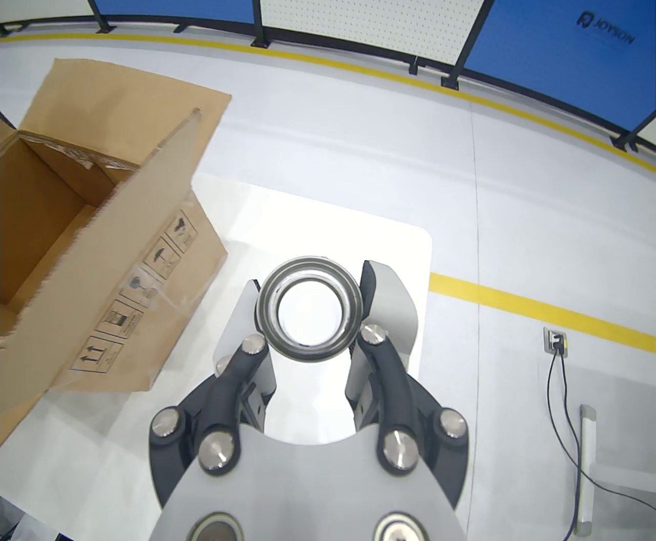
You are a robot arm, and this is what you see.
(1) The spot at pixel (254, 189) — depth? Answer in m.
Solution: 0.472 m
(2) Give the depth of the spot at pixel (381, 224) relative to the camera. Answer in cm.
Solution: 45.9 cm
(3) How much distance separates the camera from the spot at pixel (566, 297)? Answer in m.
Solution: 1.048 m
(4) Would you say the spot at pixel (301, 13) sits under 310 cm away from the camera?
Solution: yes
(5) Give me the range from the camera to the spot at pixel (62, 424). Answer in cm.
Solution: 31.5 cm
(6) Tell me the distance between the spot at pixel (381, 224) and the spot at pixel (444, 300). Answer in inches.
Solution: 27.9 in
